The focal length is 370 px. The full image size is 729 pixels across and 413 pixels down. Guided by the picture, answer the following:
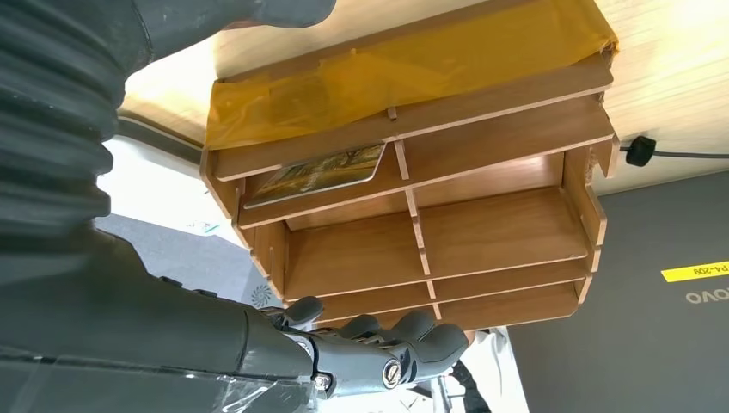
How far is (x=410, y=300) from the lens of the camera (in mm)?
263

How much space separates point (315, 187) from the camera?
151 mm

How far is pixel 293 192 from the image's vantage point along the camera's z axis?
6.04 inches

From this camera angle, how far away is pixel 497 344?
1.003 meters

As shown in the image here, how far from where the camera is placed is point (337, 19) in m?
0.199

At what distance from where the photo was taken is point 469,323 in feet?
0.891

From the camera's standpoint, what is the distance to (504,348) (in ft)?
3.279

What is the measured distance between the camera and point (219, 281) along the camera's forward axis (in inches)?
112.30
